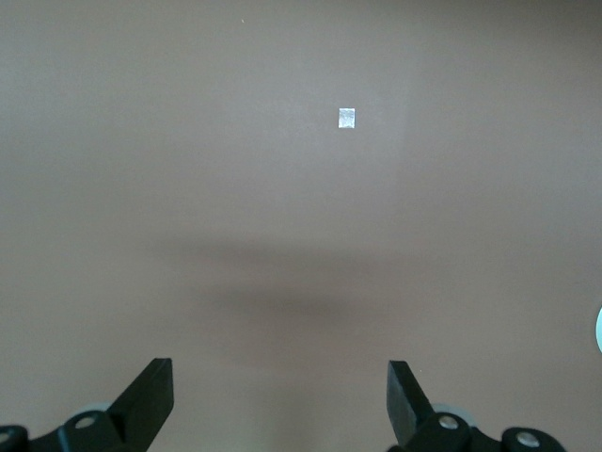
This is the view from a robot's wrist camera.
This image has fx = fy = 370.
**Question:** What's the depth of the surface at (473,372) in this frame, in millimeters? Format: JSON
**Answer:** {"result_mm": 625}

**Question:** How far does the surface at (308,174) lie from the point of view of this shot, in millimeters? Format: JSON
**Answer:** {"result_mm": 571}

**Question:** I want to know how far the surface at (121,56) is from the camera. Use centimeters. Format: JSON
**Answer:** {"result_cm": 54.2}

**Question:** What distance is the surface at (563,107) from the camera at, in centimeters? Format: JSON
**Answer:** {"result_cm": 55.4}

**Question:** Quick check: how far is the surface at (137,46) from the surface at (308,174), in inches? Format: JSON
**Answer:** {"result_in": 12.6}

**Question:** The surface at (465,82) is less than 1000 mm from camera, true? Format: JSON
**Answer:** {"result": true}

